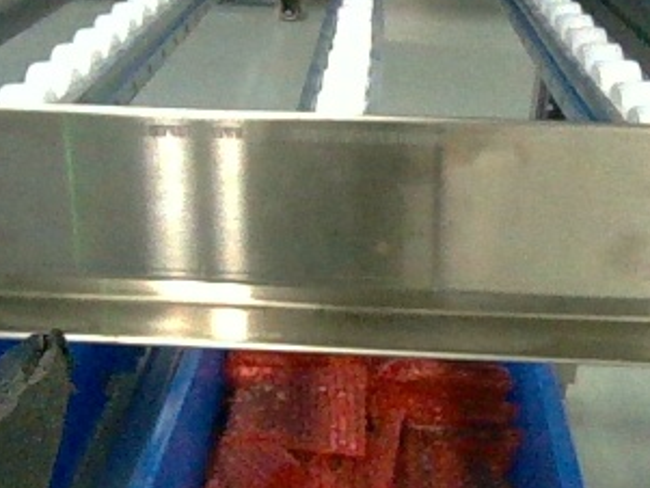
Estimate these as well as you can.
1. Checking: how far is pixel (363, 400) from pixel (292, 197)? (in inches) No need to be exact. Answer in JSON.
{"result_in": 24}
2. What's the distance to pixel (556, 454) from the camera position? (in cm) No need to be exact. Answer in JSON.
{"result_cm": 73}
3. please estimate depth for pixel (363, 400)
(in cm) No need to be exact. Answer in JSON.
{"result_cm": 89}
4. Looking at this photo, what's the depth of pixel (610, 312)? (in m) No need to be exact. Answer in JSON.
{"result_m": 0.33}
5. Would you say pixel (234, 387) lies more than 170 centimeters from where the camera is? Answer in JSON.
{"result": false}
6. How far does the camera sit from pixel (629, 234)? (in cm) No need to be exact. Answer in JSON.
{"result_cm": 30}
